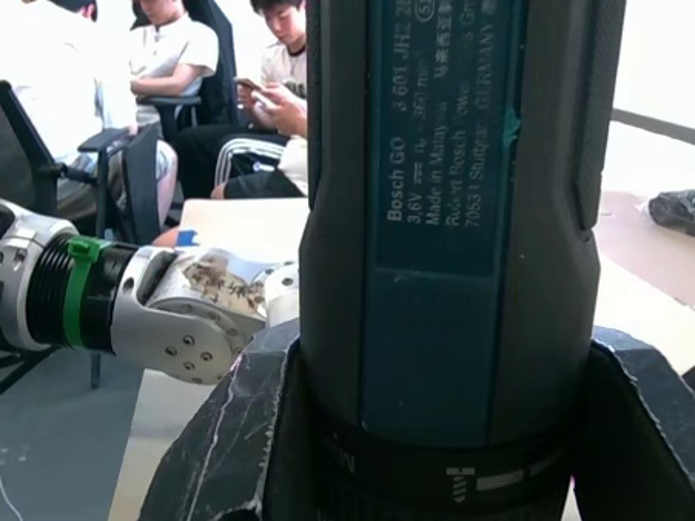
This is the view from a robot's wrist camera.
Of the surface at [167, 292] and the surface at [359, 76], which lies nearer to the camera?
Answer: the surface at [359, 76]
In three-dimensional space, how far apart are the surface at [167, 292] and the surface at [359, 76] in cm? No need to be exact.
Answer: 25 cm
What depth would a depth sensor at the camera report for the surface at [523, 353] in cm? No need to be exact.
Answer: 7 cm
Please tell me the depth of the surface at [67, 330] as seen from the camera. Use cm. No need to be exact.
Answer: 31 cm
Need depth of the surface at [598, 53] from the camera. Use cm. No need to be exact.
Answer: 6 cm
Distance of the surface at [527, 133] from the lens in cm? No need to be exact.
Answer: 6 cm
